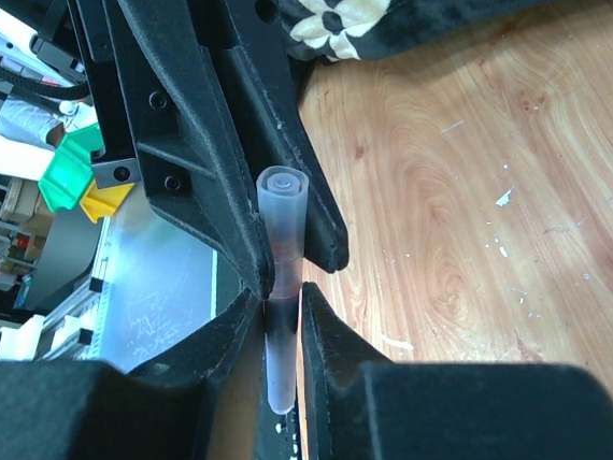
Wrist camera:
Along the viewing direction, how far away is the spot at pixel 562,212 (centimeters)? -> Approximately 28.2 cm.
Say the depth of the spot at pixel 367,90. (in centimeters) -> The spot at pixel 367,90 sits about 48.2 cm away.
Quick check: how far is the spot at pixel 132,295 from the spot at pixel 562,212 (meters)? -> 0.655 m or so.
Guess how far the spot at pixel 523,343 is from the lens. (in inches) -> Maybe 10.5 in.
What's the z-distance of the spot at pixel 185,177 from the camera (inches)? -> It's about 6.2 in away.
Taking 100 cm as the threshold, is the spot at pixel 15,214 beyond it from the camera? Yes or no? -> Yes
